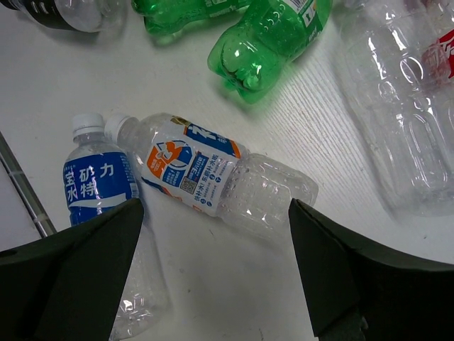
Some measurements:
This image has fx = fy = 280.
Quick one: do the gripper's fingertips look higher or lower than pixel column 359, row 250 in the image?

higher

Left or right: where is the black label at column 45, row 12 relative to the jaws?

left

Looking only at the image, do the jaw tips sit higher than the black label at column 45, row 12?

no

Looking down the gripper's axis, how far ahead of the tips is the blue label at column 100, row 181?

6.8 centimeters

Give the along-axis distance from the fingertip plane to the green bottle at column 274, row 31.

14.5 centimeters

